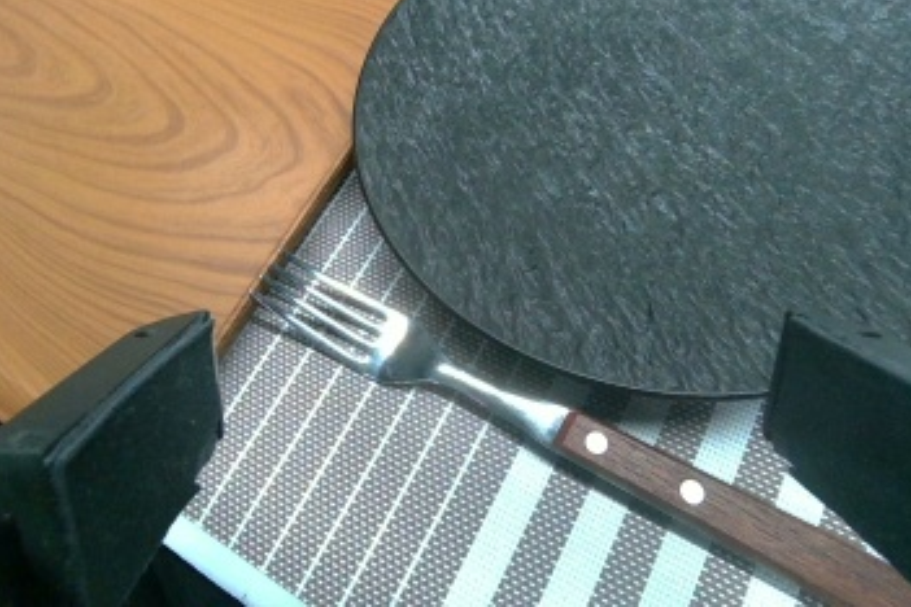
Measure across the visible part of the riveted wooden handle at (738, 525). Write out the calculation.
Actual span ~ 1.4 cm
Edges: (729, 546), (752, 499)
Apparent span = sqrt((752 - 729)**2 + (546 - 499)**2) = 52 px
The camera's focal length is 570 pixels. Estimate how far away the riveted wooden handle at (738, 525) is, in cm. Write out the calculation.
Depth = focal length * actual span / apparent span = 570 * 1.4 / 52 = 15.3 cm
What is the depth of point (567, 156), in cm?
19.4
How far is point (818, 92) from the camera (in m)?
0.192
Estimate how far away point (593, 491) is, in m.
0.164
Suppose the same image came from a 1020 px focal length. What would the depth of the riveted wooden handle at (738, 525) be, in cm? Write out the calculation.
Depth = focal length * actual span / apparent span = 1020 * 1.4 / 52 = 27.5 cm
